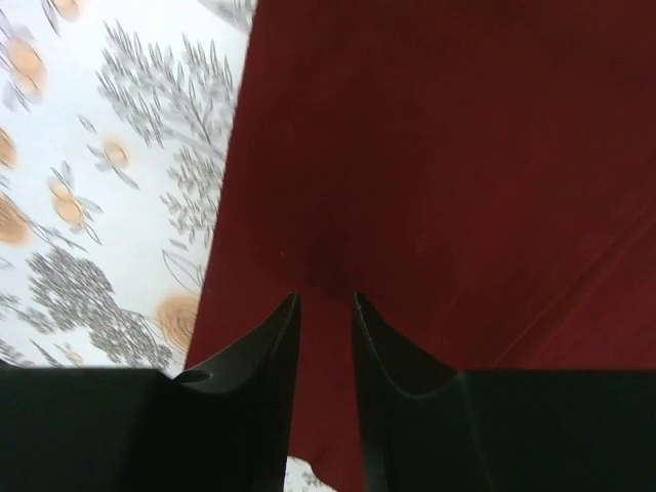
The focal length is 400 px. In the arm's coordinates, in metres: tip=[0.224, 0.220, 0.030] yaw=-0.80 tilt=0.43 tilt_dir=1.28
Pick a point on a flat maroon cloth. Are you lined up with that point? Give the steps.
Flat maroon cloth: at (440, 133)
Where the gripper would land: (330, 288)
Gap right in the image ≈ 0.034 m
Gap up in the image ≈ 0.061 m
Image right, in the arm's axes = (cos(yaw), sin(yaw)) = (cos(-0.80), sin(-0.80)) = (0.697, -0.717)
Image up, in the arm's axes = (-sin(yaw), cos(yaw)) = (0.717, 0.697)
Move = gap right · image right + gap up · image up = 0.034 · (0.697, -0.717) + 0.061 · (0.717, 0.697) = (0.067, 0.018) m
Target = tip + move = (0.224, 0.220) + (0.067, 0.018) = (0.291, 0.238) m
Distance to move = √(0.067² + 0.018²) = 0.069 m
Lined up (within 0.02 m)? 0.069 ≥ 0.02, so no
